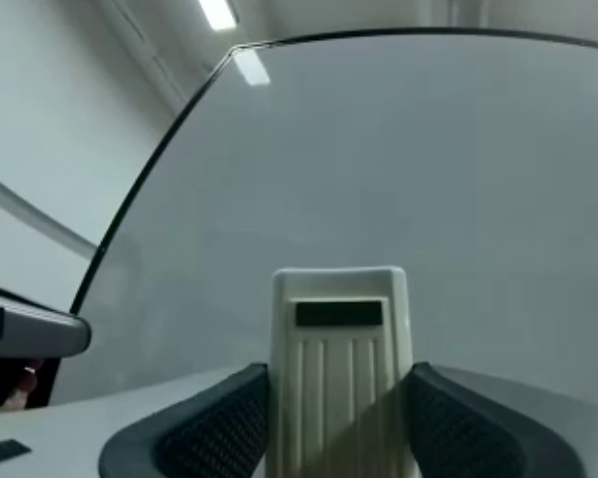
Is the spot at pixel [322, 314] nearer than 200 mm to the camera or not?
yes

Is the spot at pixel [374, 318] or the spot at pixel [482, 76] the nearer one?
the spot at pixel [374, 318]

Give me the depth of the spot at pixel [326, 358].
approx. 98 mm

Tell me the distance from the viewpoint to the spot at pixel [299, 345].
approx. 101 mm

